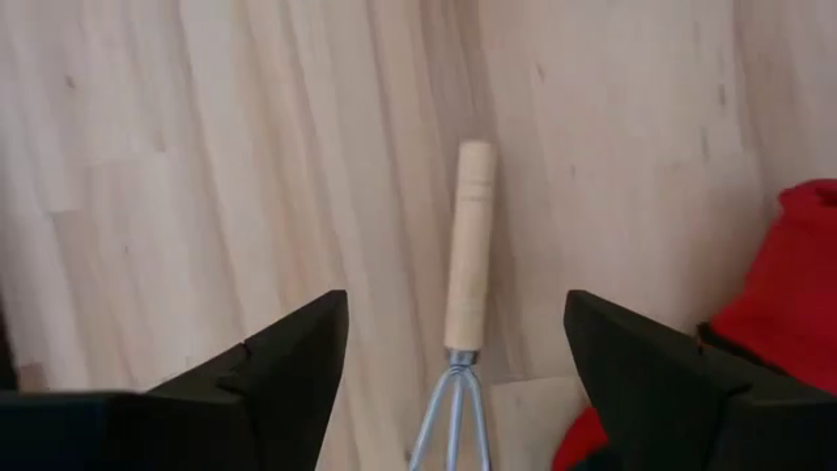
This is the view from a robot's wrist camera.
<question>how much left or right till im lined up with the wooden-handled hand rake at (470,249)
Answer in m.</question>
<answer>right by 0.012</answer>
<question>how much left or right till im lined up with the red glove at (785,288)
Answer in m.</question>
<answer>right by 0.124</answer>
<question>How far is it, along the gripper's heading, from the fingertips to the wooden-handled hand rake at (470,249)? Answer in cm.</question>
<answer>8.6</answer>
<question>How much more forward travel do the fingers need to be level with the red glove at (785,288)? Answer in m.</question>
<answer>0.043</answer>
